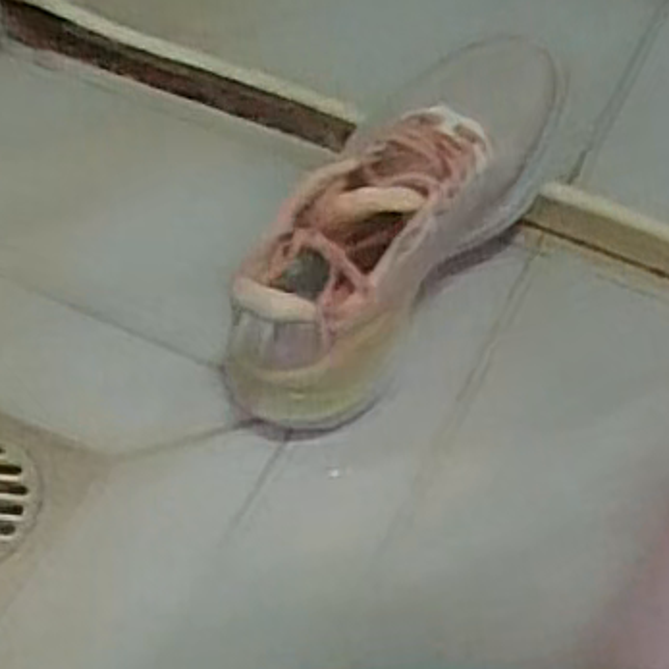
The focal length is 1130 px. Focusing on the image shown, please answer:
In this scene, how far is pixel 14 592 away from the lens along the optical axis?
1.802 ft

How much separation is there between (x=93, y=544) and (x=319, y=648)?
0.119 m

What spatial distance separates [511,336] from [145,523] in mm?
220

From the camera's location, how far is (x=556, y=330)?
629 mm

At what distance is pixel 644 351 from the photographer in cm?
61.5

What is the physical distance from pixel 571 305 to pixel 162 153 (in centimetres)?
27.5

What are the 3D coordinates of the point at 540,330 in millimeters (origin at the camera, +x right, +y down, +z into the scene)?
(116, -2, 628)

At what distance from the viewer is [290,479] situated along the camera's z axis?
1.903 ft

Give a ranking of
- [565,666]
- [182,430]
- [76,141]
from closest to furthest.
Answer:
[565,666] → [182,430] → [76,141]

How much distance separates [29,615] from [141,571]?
5.3 centimetres

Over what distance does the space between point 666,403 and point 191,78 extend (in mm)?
359

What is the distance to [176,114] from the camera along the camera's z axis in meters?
0.731

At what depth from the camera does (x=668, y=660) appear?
532mm

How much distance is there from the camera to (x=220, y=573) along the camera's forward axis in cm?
55.5

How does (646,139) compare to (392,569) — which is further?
(646,139)

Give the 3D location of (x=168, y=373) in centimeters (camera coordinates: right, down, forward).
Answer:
(-8.9, 2.0, 62.3)

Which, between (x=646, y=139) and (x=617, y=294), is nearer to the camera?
(x=617, y=294)

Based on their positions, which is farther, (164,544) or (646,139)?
(646,139)

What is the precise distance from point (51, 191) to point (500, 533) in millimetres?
340

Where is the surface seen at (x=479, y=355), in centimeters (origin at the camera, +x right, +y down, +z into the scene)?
(8.0, 1.2, 62.2)

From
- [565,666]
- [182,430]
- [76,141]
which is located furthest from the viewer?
[76,141]

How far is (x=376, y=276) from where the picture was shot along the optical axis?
0.542 meters

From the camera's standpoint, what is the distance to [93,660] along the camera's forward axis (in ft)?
1.769
